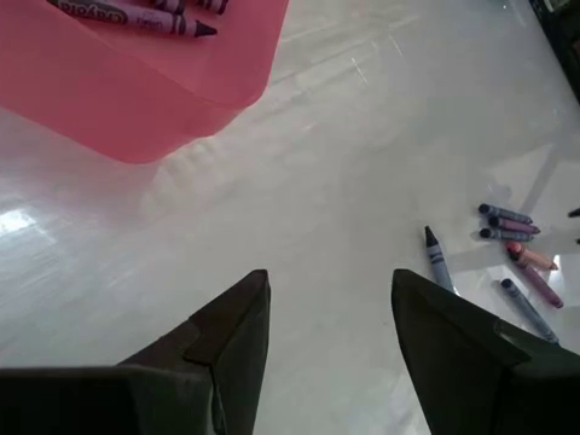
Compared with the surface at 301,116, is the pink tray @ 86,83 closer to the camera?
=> Yes.
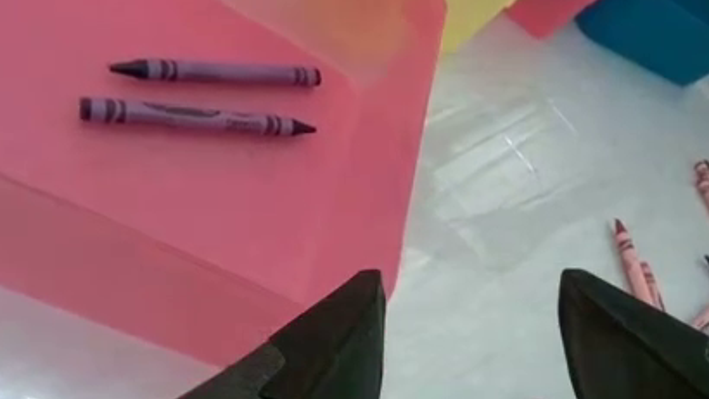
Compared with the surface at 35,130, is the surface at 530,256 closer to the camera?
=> No.
